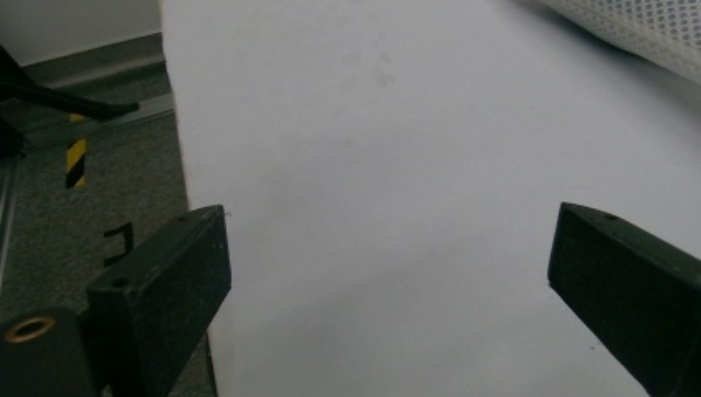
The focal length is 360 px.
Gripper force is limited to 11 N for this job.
Find the distance between the point @ (635, 28) and the yellow-black marker @ (76, 162). Answer in mm. Approx. 1348 millimeters
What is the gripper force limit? 11 N
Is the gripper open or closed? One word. Open
i need the depth for the point @ (635, 28)
Answer in mm. Approx. 191 millimeters
Depth to the yellow-black marker @ (76, 162), please. Answer in mm. Approx. 1097 millimeters
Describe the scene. Two dark gripper fingers reach over a mostly bare, pale surface with a few faint smudges. A whitish mesh object pokes in at the top right corner. On the left, past the surface's edge, there is a grey speckled floor with striped tape and dark and metal framing.
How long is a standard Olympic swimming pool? 50 metres
Distance between pixel (599, 320) and pixel (80, 296) please
Answer in mm. Approx. 1070 millimeters
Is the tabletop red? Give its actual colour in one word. White
